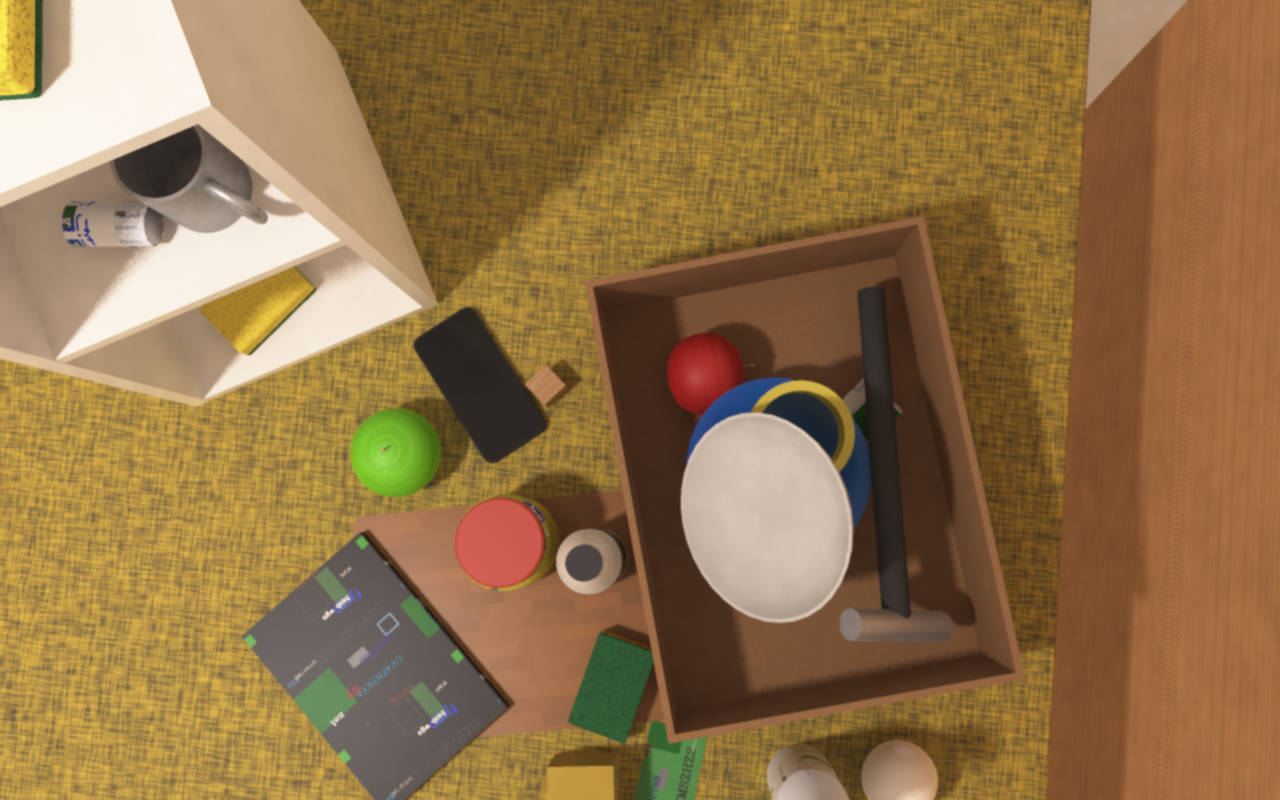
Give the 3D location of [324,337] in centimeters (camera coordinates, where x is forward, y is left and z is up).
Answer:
(111.7, 30.7, 6.1)

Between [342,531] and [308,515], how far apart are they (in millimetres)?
37

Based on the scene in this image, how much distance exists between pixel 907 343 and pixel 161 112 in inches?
28.36

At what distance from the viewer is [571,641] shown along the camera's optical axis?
1086 millimetres

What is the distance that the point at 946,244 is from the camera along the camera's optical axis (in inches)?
43.80

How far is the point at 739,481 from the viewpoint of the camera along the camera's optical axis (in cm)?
99.9

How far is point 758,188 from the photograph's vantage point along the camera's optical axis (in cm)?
112.7

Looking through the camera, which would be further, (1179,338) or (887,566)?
(1179,338)

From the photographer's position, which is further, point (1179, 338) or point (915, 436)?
point (1179, 338)

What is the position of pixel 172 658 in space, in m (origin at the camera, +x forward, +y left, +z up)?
(1.102, 0.450, -0.249)

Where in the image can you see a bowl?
(767, 517)

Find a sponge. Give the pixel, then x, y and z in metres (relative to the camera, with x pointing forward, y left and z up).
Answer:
(258, 309), at (1.097, 0.365, 0.087)

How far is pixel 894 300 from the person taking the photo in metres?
1.11

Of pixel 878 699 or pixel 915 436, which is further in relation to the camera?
pixel 915 436

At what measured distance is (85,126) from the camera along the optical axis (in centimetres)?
59.8

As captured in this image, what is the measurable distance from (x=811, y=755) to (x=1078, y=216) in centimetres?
57.1

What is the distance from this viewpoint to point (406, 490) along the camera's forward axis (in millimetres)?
1056

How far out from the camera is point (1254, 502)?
99.5 cm

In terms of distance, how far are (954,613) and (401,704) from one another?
52.5 centimetres
